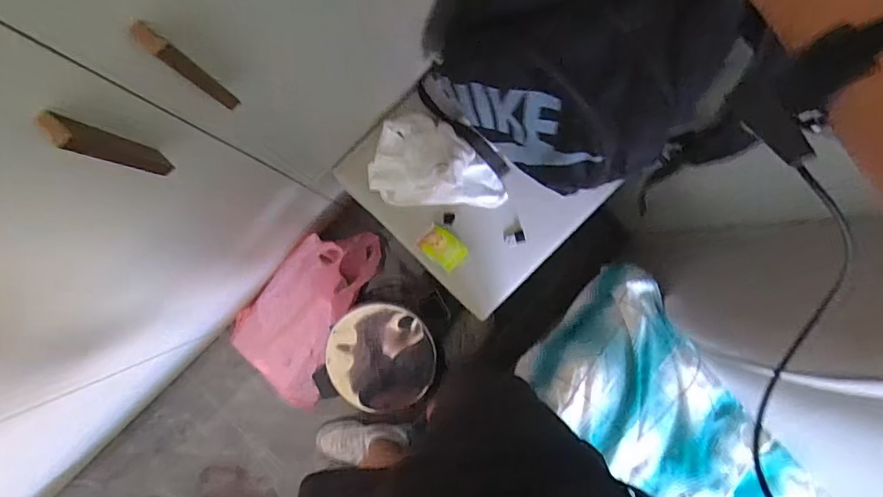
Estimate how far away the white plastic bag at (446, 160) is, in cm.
78.3
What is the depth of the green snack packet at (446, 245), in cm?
80.2
